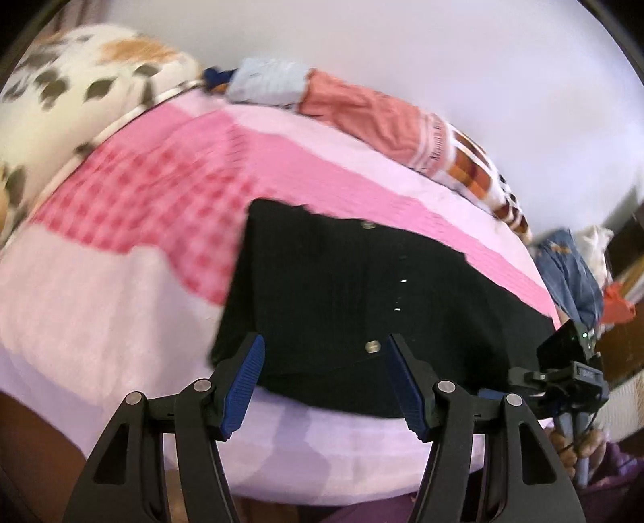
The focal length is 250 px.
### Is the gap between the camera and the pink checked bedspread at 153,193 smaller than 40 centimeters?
Yes.

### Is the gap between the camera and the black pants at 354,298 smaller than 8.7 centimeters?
No.

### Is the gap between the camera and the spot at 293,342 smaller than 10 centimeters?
No.

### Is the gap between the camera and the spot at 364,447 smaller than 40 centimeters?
Yes.

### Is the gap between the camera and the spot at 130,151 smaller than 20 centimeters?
No.

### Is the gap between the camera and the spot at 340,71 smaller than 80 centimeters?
Yes.

